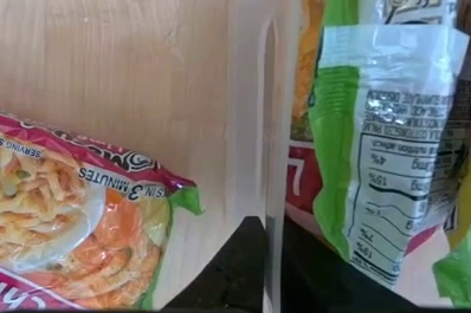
What's the planar correction from the current tool axis to the green-edged Lime Chili Shrimp packet at [391, 155]?
right: 0.025 meters; up: 0.029 meters
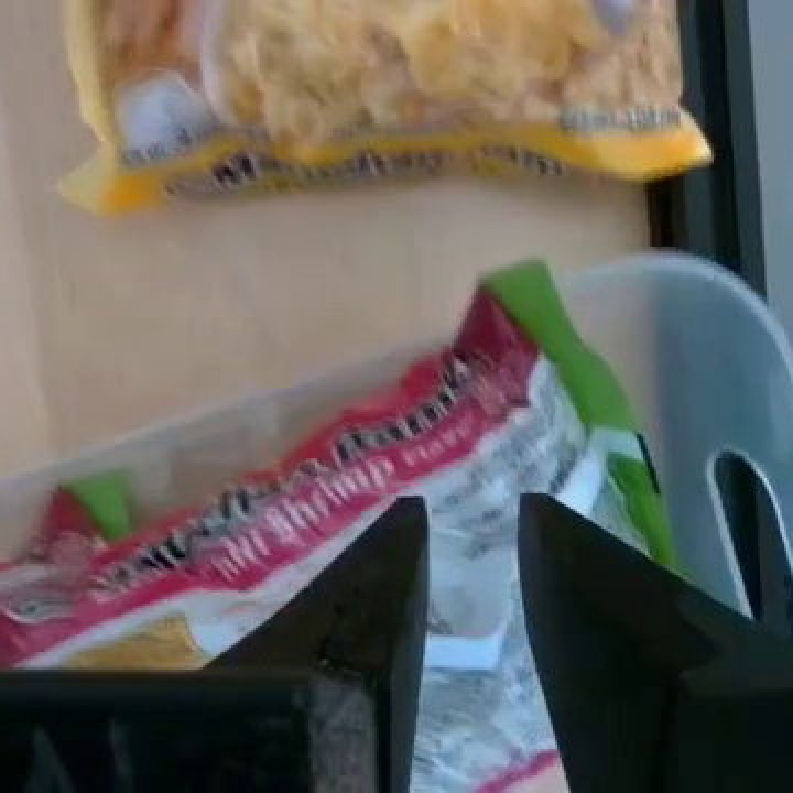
What's the planar correction from the current tool axis to the yellow packet at [252, 95]?
left: 0.040 meters; up: 0.063 meters
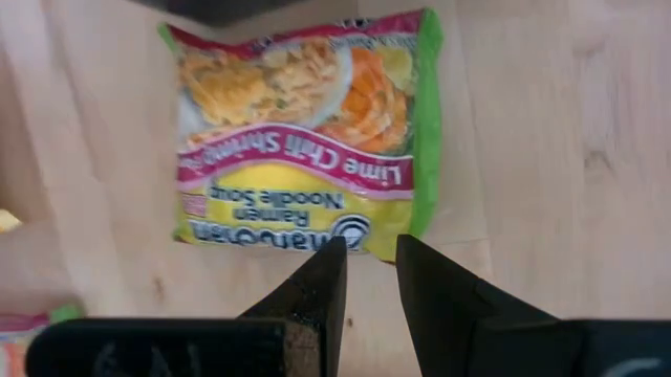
What's the planar correction from the current tool axis to the packet at [308, 153]?
left: 0.023 meters; up: 0.018 meters
